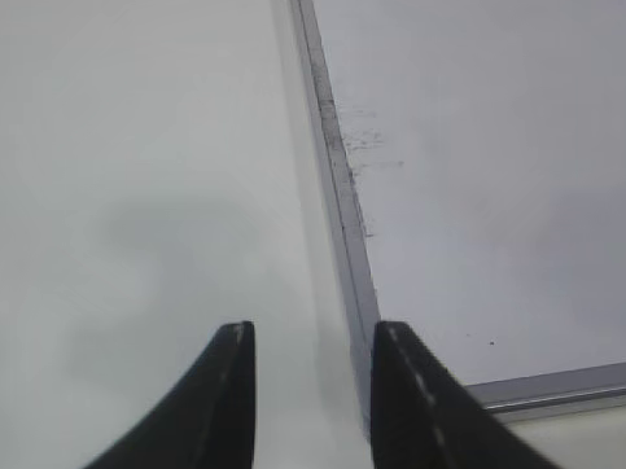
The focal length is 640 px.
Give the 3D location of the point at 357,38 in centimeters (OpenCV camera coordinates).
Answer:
(3.3, -14.7, 47.0)

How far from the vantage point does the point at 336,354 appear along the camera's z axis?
334mm

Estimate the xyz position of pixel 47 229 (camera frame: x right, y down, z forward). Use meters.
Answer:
(-0.167, -0.003, 0.400)

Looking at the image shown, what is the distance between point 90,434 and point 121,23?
0.34m

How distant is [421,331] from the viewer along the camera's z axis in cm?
33.0

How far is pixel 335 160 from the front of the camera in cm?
40.3

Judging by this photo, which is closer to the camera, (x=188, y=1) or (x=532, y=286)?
(x=532, y=286)

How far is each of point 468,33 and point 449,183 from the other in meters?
0.14

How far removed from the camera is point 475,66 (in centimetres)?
43.9

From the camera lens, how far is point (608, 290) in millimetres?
334

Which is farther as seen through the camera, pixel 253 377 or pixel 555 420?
pixel 555 420

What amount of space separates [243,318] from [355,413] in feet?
0.26

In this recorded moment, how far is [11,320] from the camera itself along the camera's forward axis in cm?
36.4

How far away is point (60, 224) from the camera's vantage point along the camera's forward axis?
40.2 cm

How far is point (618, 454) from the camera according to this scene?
29.6 cm

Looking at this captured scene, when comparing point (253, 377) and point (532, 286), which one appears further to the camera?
point (532, 286)

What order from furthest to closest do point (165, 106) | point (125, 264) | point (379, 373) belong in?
1. point (165, 106)
2. point (125, 264)
3. point (379, 373)

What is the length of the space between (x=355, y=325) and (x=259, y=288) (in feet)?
0.20

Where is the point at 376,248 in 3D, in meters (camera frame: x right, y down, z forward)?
(0.036, 0.008, 0.362)

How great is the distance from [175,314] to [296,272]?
2.80 inches

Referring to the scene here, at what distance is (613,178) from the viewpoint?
1.226 ft

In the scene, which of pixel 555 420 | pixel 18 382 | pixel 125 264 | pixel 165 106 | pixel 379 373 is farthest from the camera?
pixel 165 106

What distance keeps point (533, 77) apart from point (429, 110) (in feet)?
0.25
